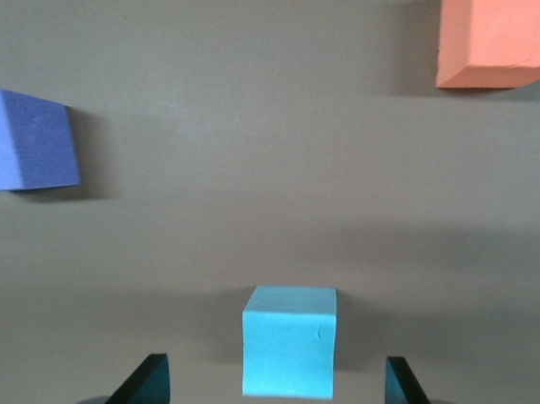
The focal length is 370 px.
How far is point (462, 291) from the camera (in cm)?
29.1
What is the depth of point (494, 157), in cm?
27.4
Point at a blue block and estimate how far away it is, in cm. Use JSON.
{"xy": [288, 321], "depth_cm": 23.8}
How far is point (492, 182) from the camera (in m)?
0.277
